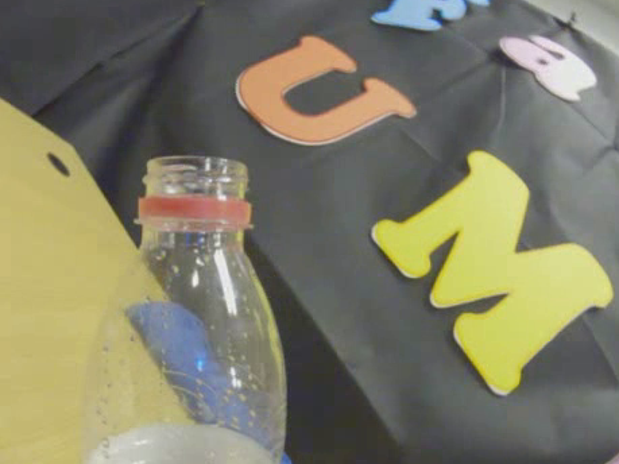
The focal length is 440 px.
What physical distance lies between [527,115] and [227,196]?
0.938m

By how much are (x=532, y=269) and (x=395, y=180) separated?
293mm

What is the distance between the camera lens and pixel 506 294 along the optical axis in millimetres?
644

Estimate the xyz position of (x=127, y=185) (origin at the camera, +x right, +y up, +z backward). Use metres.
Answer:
(-0.359, 0.115, -0.813)

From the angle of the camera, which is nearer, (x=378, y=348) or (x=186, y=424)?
(x=186, y=424)

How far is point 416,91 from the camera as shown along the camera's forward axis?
0.877 metres

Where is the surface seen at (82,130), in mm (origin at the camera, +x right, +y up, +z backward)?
(-523, 301, -918)

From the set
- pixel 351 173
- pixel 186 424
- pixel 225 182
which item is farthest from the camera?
pixel 351 173

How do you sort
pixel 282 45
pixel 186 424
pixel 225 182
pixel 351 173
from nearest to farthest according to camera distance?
pixel 186 424 → pixel 225 182 → pixel 351 173 → pixel 282 45

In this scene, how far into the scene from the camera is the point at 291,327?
25.51 inches

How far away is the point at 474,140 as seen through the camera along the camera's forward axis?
801 millimetres

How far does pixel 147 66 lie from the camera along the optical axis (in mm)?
1009

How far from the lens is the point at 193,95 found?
2.924 feet

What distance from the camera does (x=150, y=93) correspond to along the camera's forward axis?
94.0 cm

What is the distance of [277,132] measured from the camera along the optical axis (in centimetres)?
82.8

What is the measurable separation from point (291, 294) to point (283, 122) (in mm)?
399

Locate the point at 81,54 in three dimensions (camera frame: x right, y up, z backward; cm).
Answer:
(-54.9, 56.4, -94.3)

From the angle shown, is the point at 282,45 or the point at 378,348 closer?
the point at 378,348

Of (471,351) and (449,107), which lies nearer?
(471,351)

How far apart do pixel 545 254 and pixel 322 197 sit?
1.346 feet

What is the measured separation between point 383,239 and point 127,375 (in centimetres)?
64.1

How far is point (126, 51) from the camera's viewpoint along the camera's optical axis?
102.1 cm

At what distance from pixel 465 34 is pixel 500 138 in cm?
42.1
